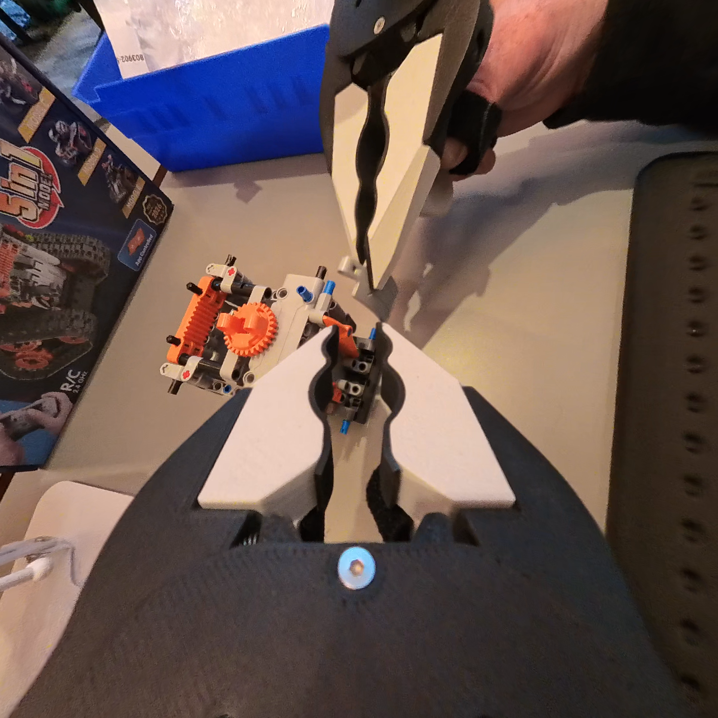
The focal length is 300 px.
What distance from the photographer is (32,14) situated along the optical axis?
2.731 m

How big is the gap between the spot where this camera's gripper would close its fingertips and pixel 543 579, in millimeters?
118

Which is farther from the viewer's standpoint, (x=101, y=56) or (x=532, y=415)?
(x=101, y=56)

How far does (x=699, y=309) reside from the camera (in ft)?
0.568

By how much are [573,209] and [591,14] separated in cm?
11.2

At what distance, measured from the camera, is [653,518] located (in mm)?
154

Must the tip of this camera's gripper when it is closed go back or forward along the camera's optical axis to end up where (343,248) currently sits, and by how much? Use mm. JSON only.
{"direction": "forward", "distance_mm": 128}

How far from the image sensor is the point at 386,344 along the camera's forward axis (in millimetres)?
118

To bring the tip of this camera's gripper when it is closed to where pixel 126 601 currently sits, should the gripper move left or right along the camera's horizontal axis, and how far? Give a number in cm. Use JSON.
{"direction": "left", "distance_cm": 3.8}

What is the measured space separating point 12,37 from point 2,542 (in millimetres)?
5148

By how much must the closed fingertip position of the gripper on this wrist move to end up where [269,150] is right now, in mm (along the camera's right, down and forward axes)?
(-99, -213, 179)

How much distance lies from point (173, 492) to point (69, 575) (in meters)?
0.308

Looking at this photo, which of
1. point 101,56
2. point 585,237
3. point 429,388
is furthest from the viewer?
point 101,56

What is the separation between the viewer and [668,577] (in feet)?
0.476

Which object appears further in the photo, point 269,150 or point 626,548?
point 269,150

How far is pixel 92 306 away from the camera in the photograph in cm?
30.8

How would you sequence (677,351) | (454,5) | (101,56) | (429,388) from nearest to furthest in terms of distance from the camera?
(429,388) → (454,5) → (677,351) → (101,56)

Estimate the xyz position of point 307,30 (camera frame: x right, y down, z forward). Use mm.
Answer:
(-37, -235, 215)

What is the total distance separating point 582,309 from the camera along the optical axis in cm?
20.9

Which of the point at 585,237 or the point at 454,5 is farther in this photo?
the point at 585,237

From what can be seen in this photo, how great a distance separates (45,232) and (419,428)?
1.191 ft

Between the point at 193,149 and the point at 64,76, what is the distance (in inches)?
143.20

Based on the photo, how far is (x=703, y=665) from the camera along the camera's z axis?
133mm

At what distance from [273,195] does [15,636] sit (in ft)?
1.487

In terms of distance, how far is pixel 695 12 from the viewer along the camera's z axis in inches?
5.72

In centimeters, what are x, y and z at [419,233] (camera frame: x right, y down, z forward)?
(5.3, -10.9, 26.2)

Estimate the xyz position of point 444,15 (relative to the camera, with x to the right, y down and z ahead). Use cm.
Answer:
(3.4, -13.7, 12.0)
